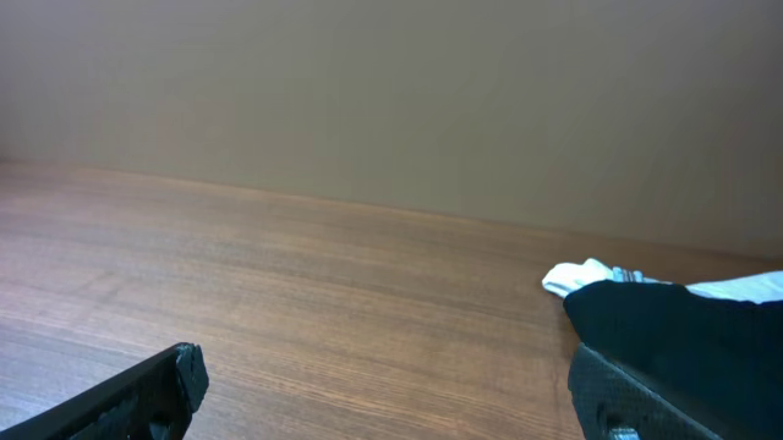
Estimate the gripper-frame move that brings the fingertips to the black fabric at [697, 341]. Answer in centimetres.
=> 27.2 cm right, 17.1 cm down, 20.1 cm forward
